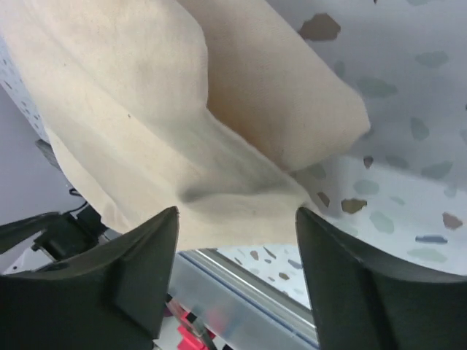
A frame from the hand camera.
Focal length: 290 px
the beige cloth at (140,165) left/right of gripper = left
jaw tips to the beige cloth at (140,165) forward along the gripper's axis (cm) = 3.0
